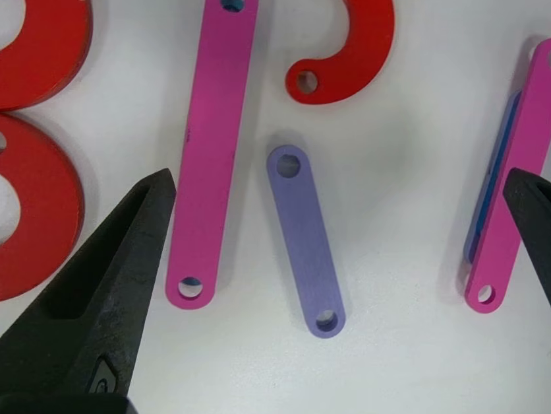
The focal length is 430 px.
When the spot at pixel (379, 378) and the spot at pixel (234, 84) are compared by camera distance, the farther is the spot at pixel (379, 378).
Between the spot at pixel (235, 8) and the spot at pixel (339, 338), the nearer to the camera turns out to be the spot at pixel (235, 8).
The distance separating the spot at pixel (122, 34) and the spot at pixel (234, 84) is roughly 4.7 cm.
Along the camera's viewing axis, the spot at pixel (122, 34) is 16.7 cm out.
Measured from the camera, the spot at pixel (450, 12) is 18.3 cm away.
